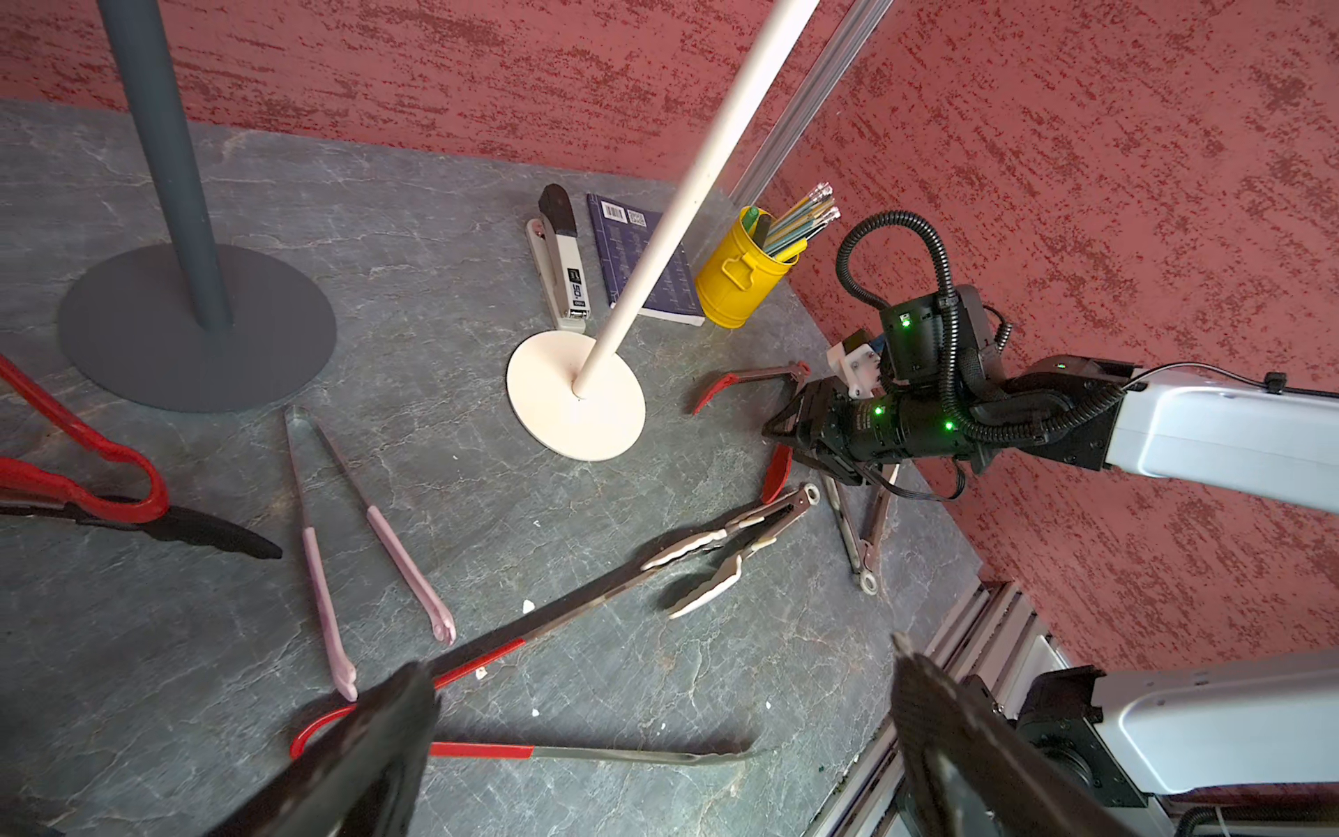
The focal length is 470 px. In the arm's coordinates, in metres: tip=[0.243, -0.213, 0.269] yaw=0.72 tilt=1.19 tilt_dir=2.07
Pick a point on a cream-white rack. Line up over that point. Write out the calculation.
Cream-white rack: pixel (566, 420)
Where the gripper would land: (451, 767)
Gap right in the image ≈ 0.034 m
Gap up in the image ≈ 0.247 m
Image right, in the arm's axes = (cos(yaw), sin(yaw)) = (cos(0.72), sin(0.72)) = (0.752, 0.659)
Image up, in the arm's axes = (-sin(yaw), cos(yaw)) = (-0.659, 0.752)
Move = gap right * image right + gap up * image up = 0.034 * (0.752, 0.659) + 0.247 * (-0.659, 0.752) = (-0.137, 0.208) m
Goal = tip + move = (0.243, -0.213) + (-0.137, 0.208) = (0.106, -0.005) m
Distance to move = sqrt((-0.137)^2 + 0.208^2) = 0.249 m
Lined up before moving (within 0.02 m)? 0.249 >= 0.02, so no
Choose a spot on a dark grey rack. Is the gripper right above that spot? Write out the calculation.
Dark grey rack: pixel (252, 342)
Where the gripper would land: (451, 767)
Gap right in the image ≈ -0.198 m
Gap up in the image ≈ 0.227 m
Image right, in the arm's axes = (cos(yaw), sin(yaw)) = (cos(0.72), sin(0.72)) = (0.752, 0.659)
Image up, in the arm's axes = (-sin(yaw), cos(yaw)) = (-0.659, 0.752)
Move = gap right * image right + gap up * image up = -0.198 * (0.752, 0.659) + 0.227 * (-0.659, 0.752) = (-0.298, 0.040) m
Goal = tip + move = (0.243, -0.213) + (-0.298, 0.040) = (-0.055, -0.173) m
Distance to move = sqrt((-0.298)^2 + 0.040^2) = 0.301 m
Lined up (within 0.02 m)? 0.301 >= 0.02, so no
